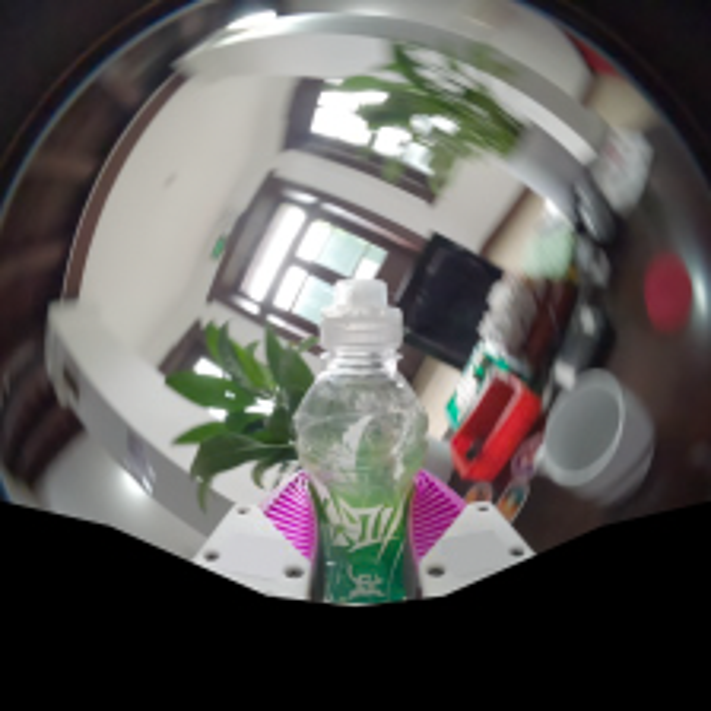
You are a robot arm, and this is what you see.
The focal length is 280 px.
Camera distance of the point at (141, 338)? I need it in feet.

9

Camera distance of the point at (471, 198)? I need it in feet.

9

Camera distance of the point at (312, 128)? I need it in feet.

8

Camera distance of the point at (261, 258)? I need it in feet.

11

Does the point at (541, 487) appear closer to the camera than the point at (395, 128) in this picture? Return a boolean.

True

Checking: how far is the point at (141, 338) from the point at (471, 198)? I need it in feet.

14

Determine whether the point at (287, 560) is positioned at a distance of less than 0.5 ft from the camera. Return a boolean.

True

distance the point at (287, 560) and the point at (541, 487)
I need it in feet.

1

